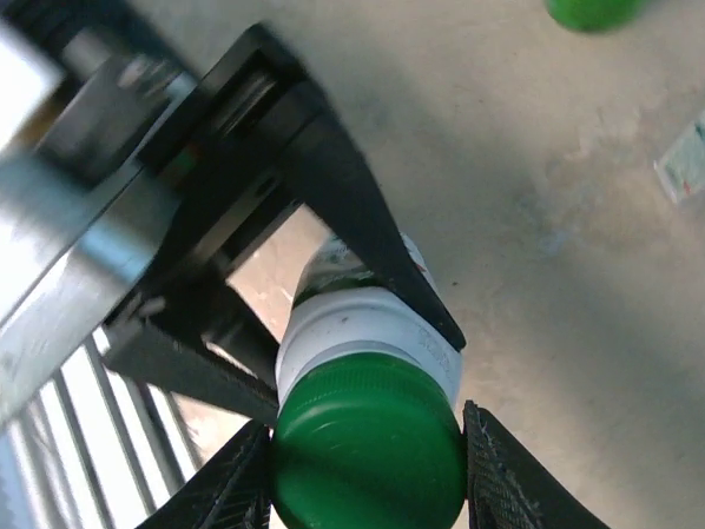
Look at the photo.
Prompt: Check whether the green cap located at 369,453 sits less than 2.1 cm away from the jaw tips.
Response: Yep.

